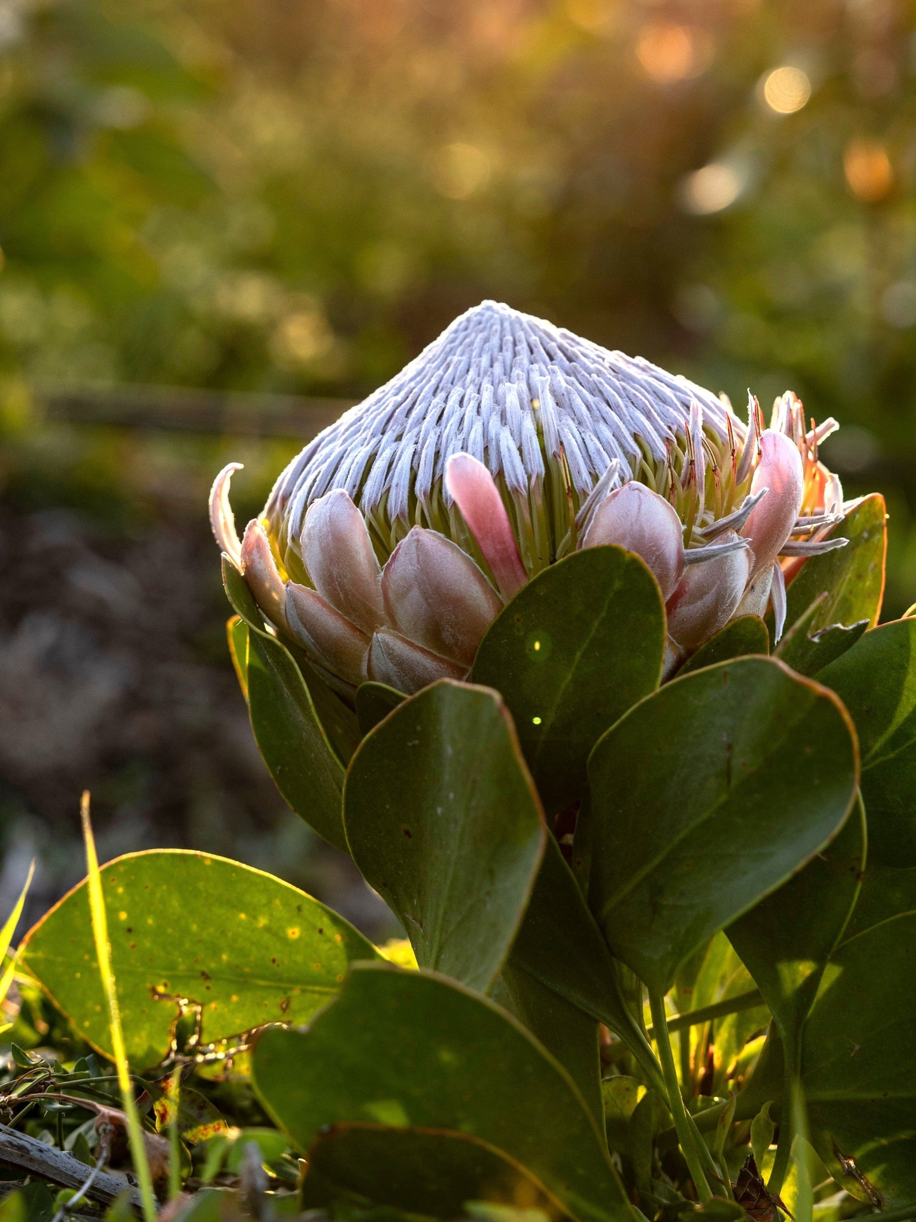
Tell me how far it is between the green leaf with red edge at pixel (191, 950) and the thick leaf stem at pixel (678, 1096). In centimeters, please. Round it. ~14 centimeters.
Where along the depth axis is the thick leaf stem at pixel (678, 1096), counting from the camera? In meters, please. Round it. ~0.40 meters.
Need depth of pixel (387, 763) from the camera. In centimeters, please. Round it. ~39 centimeters.
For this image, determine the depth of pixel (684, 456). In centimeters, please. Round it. ~44 centimeters.
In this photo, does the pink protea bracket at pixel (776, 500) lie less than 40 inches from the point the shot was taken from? Yes.
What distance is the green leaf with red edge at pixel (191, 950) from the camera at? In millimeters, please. ~449 millimeters.
